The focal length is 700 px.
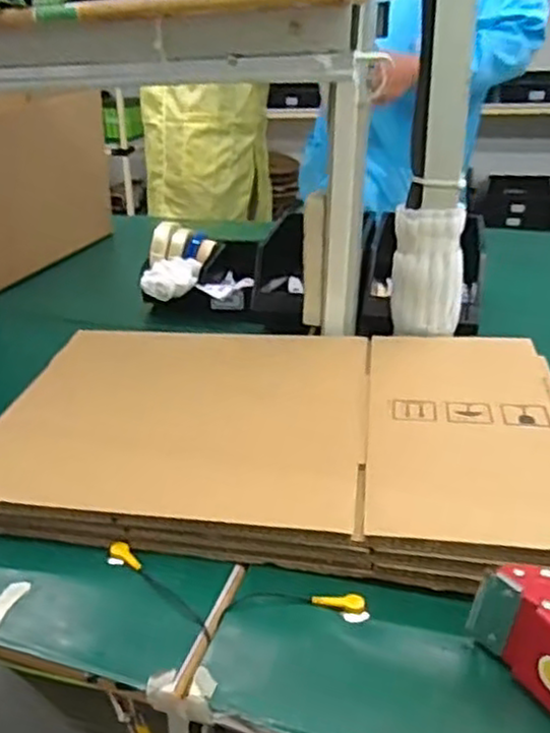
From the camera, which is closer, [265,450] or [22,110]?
[265,450]

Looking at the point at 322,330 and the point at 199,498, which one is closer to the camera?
the point at 199,498

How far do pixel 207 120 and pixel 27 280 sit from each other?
2.593ft

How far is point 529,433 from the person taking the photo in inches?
28.28

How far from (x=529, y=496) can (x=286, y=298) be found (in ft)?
2.144

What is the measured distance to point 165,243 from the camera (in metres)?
1.185

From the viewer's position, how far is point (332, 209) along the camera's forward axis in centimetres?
90.2

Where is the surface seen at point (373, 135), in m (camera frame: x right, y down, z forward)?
(0.206, -0.492, 1.576)

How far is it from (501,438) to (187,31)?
52.8 cm

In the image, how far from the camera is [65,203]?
4.671ft

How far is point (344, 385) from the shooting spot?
0.827 meters

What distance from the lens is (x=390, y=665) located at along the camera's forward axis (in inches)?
21.10

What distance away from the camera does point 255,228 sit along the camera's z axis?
4.572 feet

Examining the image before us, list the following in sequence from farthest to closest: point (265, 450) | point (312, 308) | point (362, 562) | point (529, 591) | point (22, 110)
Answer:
point (22, 110) → point (312, 308) → point (265, 450) → point (362, 562) → point (529, 591)

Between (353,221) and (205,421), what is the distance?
322mm

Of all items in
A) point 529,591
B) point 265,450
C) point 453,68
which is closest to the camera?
point 529,591

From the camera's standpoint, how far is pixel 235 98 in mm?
1946

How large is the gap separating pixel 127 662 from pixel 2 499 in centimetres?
19.7

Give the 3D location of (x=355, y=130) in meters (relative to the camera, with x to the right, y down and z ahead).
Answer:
(0.090, -0.272, 0.851)

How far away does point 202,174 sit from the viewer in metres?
1.977

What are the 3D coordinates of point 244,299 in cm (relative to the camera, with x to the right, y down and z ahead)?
(-5.0, -10.4, 111.6)

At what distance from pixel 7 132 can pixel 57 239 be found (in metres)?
0.251

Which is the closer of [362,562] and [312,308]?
[362,562]
